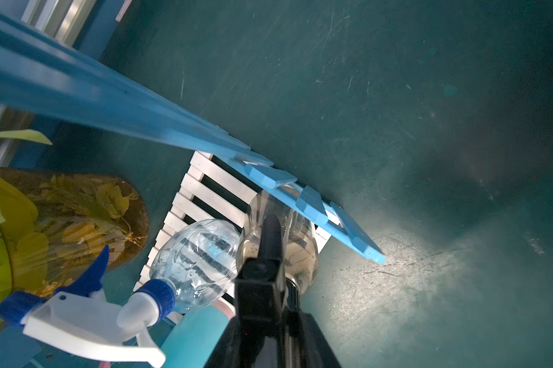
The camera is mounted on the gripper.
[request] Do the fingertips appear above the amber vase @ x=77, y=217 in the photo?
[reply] no
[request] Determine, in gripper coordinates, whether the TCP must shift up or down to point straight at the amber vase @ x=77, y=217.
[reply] down
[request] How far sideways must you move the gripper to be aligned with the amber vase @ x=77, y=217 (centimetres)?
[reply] left by 23.0
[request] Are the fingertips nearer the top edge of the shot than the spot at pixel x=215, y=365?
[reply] yes
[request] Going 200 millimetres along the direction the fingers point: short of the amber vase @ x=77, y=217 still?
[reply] no
